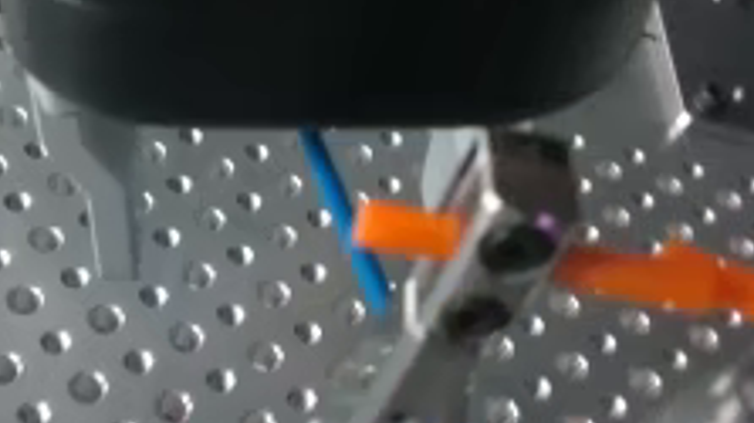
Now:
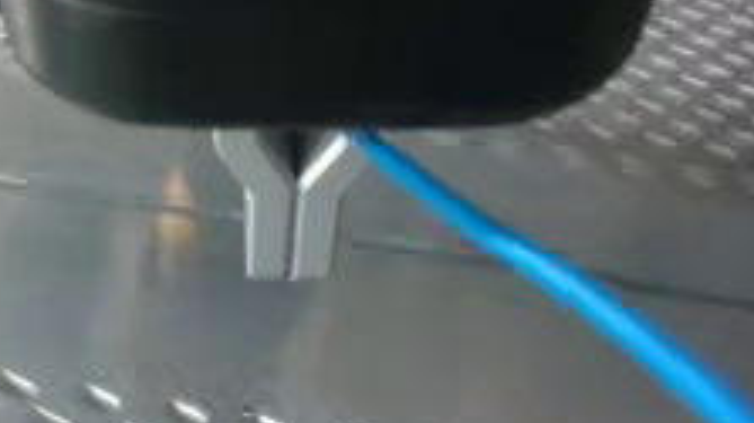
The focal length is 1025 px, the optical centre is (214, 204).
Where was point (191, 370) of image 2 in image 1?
out of view
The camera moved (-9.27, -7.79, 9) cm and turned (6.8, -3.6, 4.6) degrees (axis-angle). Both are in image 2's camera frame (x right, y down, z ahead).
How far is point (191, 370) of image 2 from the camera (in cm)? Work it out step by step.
Match in image 1: out of view, so can't triangulate
Depth by eye: about 24.9 cm
